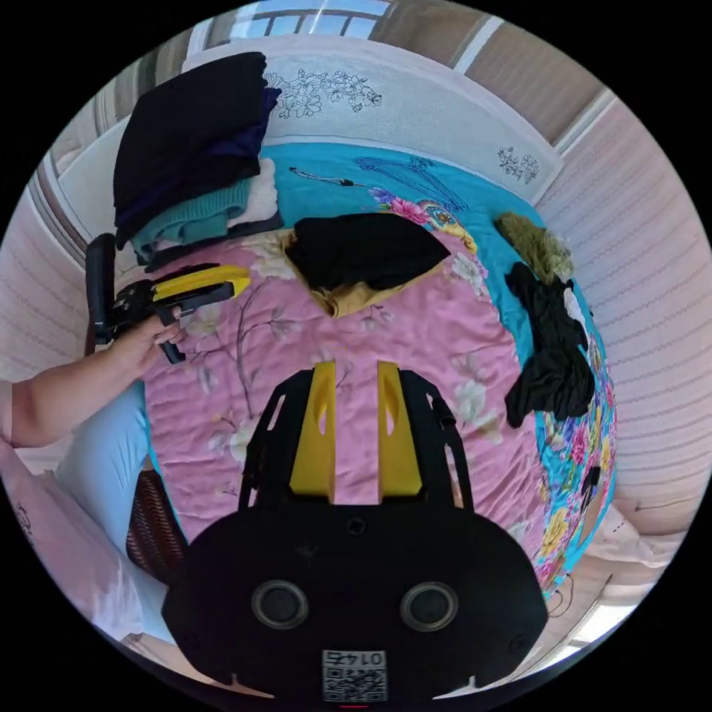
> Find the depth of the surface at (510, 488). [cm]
Roughly 38.9 centimetres.
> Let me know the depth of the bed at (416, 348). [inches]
The camera is 16.8 inches from the bed at (416, 348).
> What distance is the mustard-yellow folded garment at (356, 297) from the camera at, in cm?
About 40.2 centimetres.
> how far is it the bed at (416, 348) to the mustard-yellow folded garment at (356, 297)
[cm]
Around 16.4 centimetres, point to point.
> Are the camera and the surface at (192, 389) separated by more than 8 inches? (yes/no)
yes
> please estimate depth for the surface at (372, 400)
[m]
It's 0.384 metres away.
